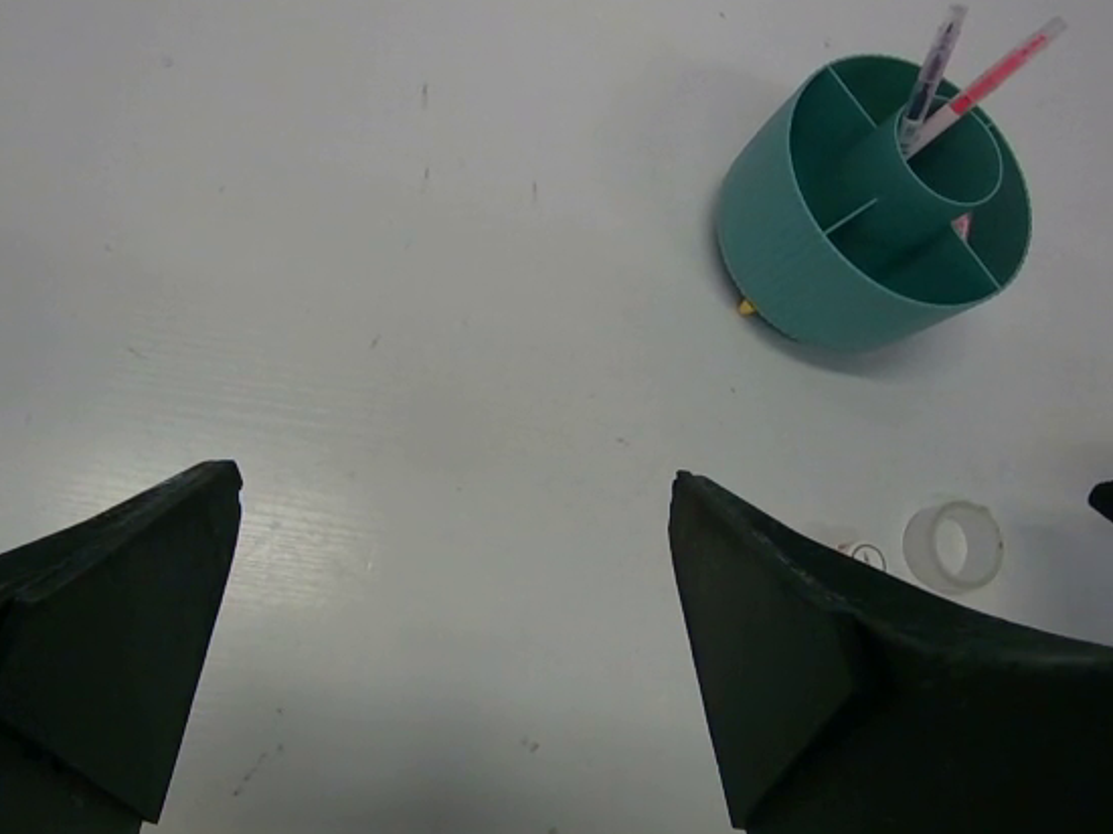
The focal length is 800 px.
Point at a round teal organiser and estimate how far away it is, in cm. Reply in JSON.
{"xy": [820, 177], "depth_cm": 43.9}
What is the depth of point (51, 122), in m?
0.404
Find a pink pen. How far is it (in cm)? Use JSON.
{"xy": [1022, 55], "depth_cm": 36.7}
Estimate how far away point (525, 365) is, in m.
0.429
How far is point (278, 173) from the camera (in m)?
0.426
